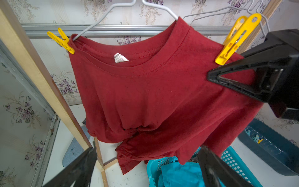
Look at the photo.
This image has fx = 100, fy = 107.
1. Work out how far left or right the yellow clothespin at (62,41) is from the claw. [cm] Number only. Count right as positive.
-13.8
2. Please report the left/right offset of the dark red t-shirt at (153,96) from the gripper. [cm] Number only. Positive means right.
1.3
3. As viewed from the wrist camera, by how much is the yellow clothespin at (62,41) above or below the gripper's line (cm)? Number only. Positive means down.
-8.1
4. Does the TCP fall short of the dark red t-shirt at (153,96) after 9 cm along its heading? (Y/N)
Y
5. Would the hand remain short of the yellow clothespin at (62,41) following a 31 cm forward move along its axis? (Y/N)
N
